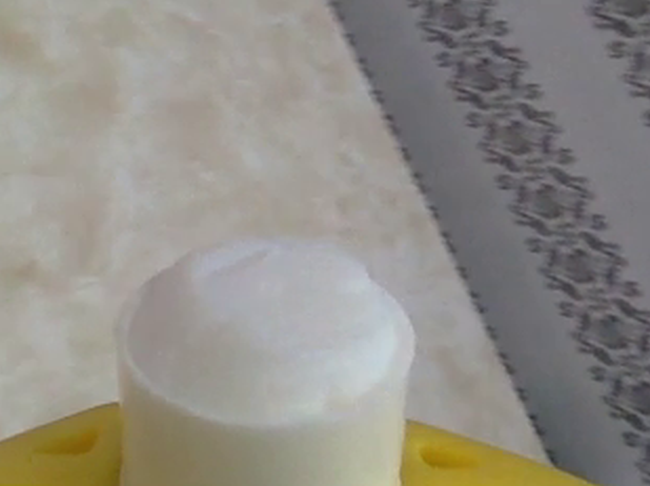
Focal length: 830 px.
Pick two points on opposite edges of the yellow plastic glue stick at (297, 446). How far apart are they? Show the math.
Real size ≈ 2.2 cm
Edge pixels: (123, 446), (402, 446)
Apparent size = 402 - 123 = 279 px
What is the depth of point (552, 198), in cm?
69.4
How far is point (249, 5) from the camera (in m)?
0.629
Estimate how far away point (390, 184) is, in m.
0.670
